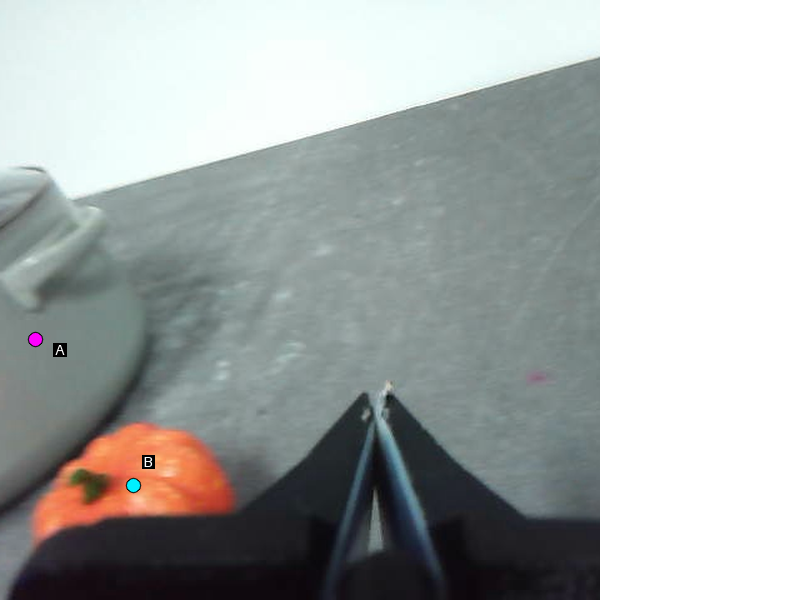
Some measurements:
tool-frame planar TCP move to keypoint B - Left by 0.10 meters, then down by 0.09 meters
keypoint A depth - 0.30 meters
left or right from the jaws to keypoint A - Left
